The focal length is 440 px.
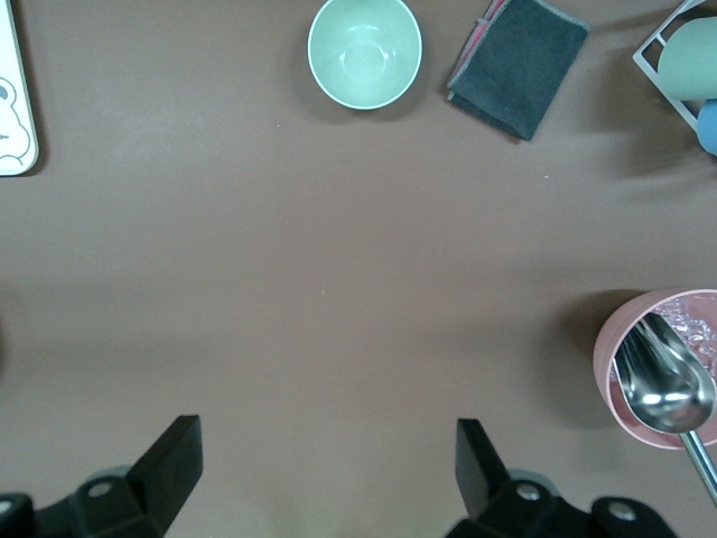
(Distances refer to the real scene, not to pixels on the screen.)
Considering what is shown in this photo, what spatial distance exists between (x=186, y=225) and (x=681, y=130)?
0.614m

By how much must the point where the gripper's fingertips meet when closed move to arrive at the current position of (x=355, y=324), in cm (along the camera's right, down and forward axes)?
(0.3, 1.0, 40.4)

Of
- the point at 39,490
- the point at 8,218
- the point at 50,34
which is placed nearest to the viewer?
the point at 50,34

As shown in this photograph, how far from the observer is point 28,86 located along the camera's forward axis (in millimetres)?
503

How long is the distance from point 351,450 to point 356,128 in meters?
0.431

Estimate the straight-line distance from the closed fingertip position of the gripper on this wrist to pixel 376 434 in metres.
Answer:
0.470

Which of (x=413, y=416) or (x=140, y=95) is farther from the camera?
(x=413, y=416)

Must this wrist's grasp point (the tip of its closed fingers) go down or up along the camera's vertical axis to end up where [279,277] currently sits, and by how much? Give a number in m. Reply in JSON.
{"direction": "up", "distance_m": 0.051}

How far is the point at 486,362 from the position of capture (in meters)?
0.579

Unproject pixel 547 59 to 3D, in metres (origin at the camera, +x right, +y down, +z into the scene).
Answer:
(0.208, -0.236, 0.480)

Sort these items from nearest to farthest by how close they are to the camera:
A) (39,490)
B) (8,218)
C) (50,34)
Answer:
(50,34), (8,218), (39,490)

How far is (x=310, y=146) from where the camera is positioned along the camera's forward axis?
51.9 cm

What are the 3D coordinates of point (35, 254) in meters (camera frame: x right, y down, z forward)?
(-0.415, -0.020, 0.546)

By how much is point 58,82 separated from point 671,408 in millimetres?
818

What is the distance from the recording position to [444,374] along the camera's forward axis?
583mm

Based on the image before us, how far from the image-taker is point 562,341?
573 millimetres

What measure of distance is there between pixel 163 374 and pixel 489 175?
49.8 centimetres

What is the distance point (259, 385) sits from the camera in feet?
1.920

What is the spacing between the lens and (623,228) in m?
0.541

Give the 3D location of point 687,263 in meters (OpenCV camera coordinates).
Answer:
(0.418, -0.009, 0.551)

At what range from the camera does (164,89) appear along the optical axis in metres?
0.504

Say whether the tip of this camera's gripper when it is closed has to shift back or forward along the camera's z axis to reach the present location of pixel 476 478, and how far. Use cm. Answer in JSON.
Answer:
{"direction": "back", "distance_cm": 4.3}

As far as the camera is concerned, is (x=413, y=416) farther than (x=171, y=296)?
Yes

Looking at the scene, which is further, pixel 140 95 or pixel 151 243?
pixel 151 243

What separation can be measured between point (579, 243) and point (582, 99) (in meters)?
0.173

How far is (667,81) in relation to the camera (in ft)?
1.566

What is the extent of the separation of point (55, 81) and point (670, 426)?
2.714 feet
